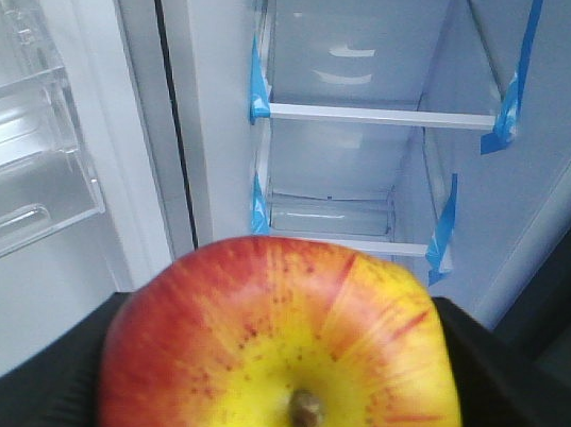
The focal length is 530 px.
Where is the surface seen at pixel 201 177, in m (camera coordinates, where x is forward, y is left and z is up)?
(0.459, 0.073, 0.031)

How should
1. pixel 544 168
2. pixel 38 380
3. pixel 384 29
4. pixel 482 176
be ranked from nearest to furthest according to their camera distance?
pixel 38 380
pixel 544 168
pixel 482 176
pixel 384 29

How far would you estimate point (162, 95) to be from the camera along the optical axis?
0.360 m

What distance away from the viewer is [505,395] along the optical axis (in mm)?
78

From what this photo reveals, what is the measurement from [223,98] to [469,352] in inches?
16.59

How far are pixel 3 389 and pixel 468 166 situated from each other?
28.01 inches

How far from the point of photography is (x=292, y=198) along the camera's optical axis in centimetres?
118.5

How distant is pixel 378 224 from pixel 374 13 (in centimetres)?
46.6

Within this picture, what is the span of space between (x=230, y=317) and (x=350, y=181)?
106.3cm

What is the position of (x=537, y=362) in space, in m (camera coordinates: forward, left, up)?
(0.635, -0.297, -0.176)

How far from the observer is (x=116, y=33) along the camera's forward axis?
29.2 centimetres

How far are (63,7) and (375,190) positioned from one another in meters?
0.958

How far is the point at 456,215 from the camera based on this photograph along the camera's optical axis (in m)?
0.756

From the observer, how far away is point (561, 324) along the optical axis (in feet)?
1.888

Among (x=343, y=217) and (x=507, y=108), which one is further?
(x=343, y=217)

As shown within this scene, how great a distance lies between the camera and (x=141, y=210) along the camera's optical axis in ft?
1.215

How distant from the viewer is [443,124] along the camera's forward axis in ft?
1.909

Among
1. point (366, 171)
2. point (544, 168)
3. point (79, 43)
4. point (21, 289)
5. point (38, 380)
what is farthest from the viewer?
point (366, 171)

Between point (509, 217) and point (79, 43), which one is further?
point (509, 217)

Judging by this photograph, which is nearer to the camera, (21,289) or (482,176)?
(21,289)

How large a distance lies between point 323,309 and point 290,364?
1.0 centimetres

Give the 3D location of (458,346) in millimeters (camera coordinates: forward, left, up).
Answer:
(92, -30, -23)

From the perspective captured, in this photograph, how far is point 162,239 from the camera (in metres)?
0.419
